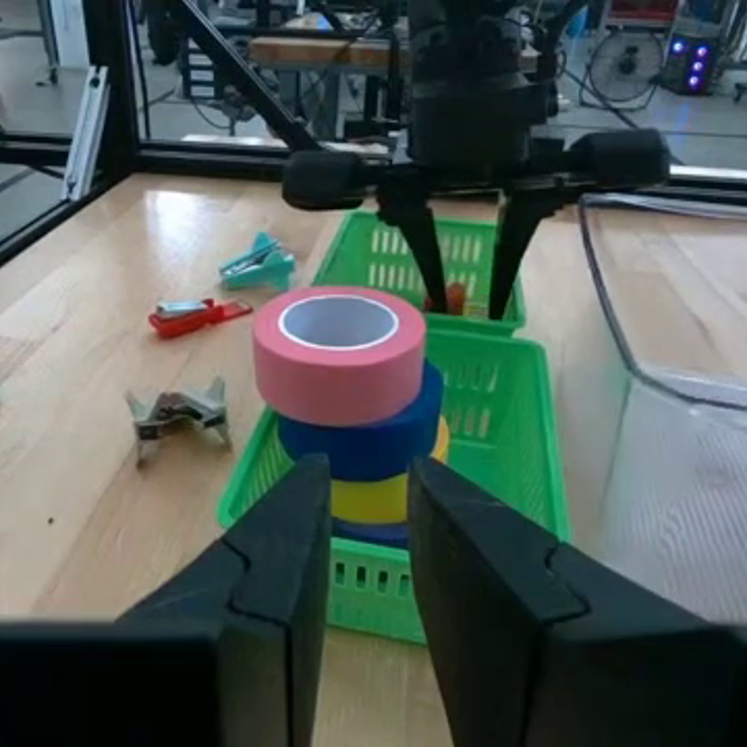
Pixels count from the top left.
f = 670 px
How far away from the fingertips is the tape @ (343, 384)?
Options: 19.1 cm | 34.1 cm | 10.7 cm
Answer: 10.7 cm
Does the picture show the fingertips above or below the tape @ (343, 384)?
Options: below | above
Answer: below
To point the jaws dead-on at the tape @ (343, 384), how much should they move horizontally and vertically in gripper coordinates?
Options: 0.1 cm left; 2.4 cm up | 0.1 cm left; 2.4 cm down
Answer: 0.1 cm left; 2.4 cm down
